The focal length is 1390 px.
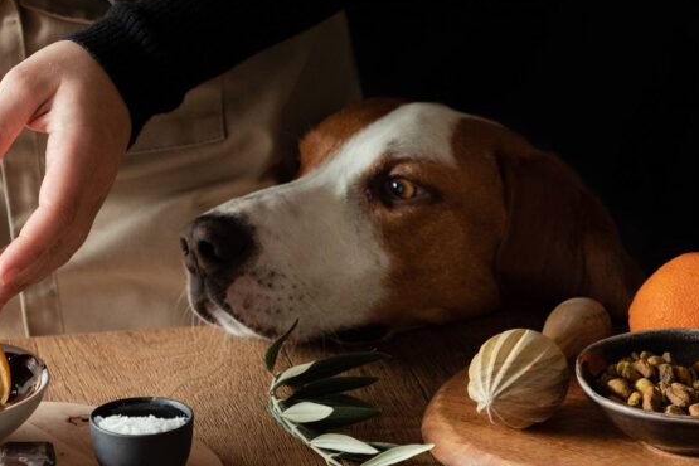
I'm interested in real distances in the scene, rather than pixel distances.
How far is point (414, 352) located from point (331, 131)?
28 cm

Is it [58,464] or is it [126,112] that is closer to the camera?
[58,464]

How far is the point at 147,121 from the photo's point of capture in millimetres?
1513

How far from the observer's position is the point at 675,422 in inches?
43.0

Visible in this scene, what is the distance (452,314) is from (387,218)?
0.42 ft

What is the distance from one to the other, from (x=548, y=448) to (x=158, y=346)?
0.44m

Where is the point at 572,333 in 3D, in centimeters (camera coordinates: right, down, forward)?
(21, 10, 134)

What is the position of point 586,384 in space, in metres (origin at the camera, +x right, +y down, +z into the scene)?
(0.19, 0.12, 1.15)

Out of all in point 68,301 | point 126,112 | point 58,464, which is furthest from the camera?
point 68,301

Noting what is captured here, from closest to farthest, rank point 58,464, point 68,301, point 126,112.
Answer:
point 58,464, point 126,112, point 68,301

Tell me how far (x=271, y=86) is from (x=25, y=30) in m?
0.30

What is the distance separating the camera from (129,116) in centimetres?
134

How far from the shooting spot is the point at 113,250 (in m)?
1.63

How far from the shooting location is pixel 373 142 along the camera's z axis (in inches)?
58.7

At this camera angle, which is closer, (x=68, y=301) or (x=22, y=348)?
(x=22, y=348)

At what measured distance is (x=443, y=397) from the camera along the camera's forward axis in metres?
1.25

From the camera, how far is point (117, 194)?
5.35 feet

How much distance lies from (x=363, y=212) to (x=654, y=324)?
327 mm

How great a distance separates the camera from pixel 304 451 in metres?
1.19

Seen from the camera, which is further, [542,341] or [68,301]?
[68,301]

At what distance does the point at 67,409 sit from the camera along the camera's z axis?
1217 millimetres

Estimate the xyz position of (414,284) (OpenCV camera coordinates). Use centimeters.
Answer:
(7, 5, 147)

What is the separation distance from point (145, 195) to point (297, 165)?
0.61 ft
